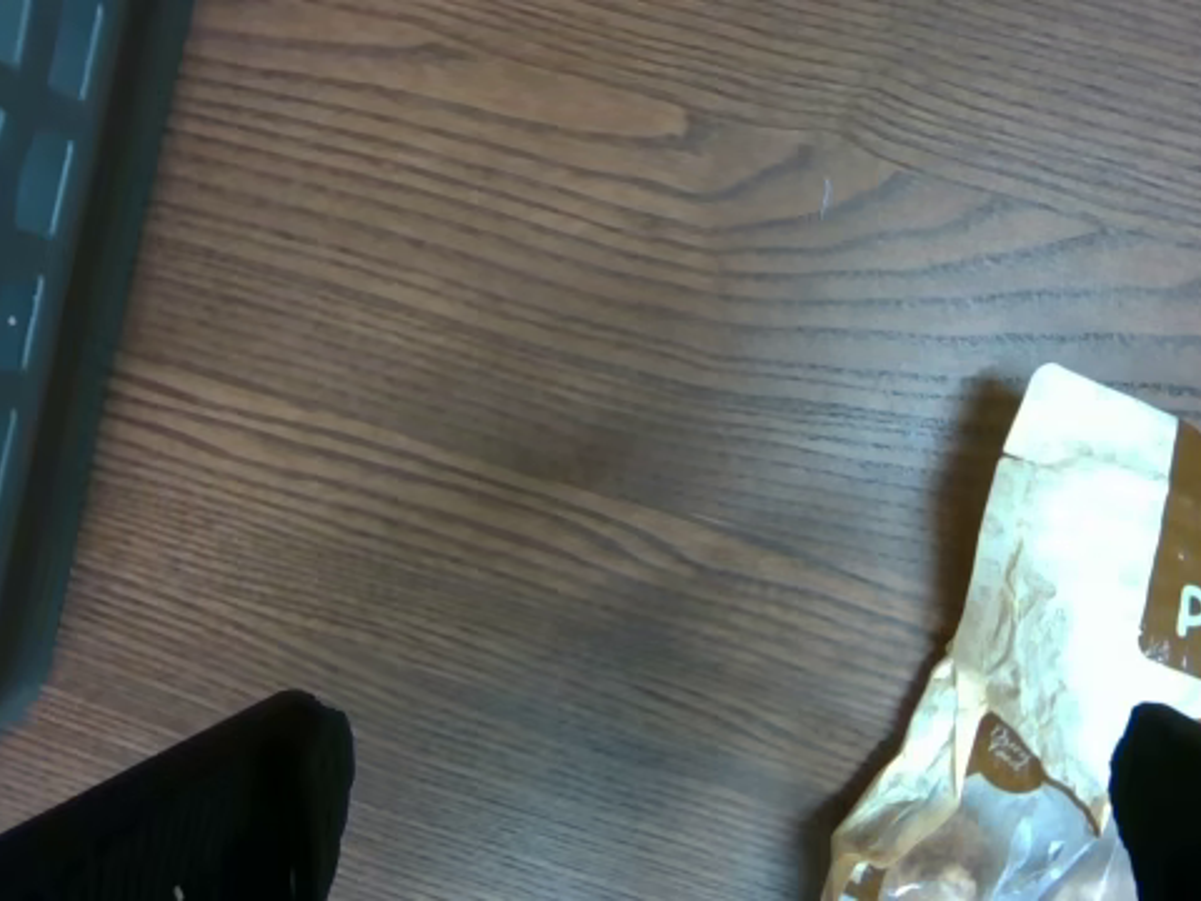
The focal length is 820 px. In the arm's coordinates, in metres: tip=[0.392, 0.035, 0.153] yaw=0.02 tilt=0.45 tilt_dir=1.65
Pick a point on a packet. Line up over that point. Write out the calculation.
Packet: at (1187, 586)
Going straight down, the gripper lands at: (734, 558)
Error right in the picture ≈ 0.116 m
Error up in the picture ≈ 0.000 m
Picture right, in the arm's axes = (cos(yaw), sin(yaw)) = (cos(0.02), sin(0.02)) = (1.000, 0.020)
Picture up, in the arm's axes = (-sin(yaw), cos(yaw)) = (-0.020, 1.000)
Move = error right * picture right + error up * picture up = 0.116 * (1.000, 0.020) + 0.000 * (-0.020, 1.000) = (0.116, 0.002) m
Target = tip + move = (0.392, 0.035) + (0.116, 0.002) = (0.508, 0.037) m
Length of the move = sqrt(0.116^2 + 0.002^2) = 0.116 m
Lined up to begin with (within 0.02 m)? 0.116 >= 0.02, so no
